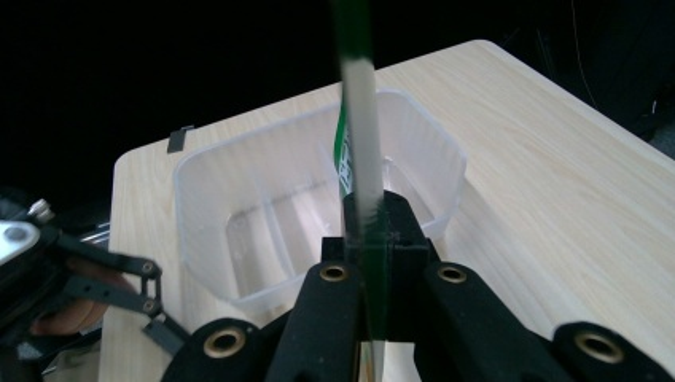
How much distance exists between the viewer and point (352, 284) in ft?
0.225

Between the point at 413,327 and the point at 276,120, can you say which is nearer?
the point at 413,327

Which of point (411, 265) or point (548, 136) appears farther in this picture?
point (548, 136)

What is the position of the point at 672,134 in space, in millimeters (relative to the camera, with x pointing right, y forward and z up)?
(1117, 1142, 192)

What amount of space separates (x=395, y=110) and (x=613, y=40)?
117.1 cm

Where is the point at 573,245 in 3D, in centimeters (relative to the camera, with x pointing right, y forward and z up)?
(22.0, 31.7, -5.0)

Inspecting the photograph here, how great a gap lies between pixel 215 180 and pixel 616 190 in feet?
1.339

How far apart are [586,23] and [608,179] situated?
3.643 feet

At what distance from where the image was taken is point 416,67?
0.538 meters

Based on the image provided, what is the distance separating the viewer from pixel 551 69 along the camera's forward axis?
128.8 centimetres

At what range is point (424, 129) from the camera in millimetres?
327

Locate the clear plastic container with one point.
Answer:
(241, 198)

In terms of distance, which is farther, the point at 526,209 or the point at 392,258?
the point at 526,209

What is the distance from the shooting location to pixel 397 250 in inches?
3.02

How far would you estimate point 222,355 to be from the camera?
0.053 metres

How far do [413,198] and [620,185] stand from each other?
8.33 inches

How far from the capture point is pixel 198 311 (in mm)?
321

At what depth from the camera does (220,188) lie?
35.7cm
